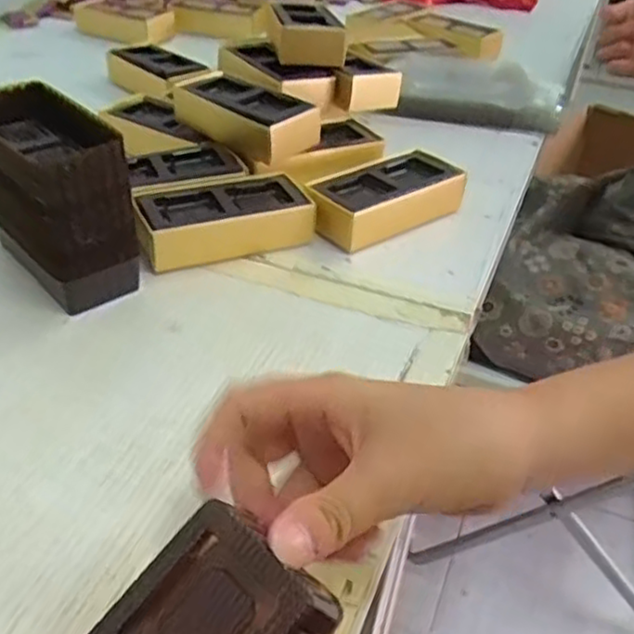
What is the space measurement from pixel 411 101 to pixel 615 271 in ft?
1.06

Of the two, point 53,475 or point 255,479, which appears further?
point 53,475

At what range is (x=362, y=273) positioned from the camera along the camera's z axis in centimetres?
46.6

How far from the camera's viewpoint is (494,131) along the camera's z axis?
0.68m

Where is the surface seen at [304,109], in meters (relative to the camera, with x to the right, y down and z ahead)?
(-0.009, -0.159, 0.538)

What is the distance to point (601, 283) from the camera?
31.28 inches

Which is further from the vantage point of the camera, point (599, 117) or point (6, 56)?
point (599, 117)

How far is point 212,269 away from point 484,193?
24.1 cm

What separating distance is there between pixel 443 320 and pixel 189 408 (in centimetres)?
16.7

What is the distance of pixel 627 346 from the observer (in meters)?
0.76

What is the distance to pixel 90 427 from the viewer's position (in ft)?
1.15

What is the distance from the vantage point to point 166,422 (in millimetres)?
354

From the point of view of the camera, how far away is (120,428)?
1.156 ft

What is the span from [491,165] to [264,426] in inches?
19.68

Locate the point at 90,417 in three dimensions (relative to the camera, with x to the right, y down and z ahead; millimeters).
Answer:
(-116, 51, 356)

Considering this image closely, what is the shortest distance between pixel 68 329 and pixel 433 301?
0.23 meters

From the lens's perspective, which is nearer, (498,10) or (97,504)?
(97,504)

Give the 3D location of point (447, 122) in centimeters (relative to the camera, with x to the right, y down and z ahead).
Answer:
(12.7, -18.9, 68.4)

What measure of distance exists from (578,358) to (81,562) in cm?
62.1

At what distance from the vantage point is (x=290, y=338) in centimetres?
41.3

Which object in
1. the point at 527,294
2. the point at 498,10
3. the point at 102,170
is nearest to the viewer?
the point at 102,170

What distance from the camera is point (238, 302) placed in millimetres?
438

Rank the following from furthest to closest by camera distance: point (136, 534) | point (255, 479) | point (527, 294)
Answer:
1. point (527, 294)
2. point (136, 534)
3. point (255, 479)
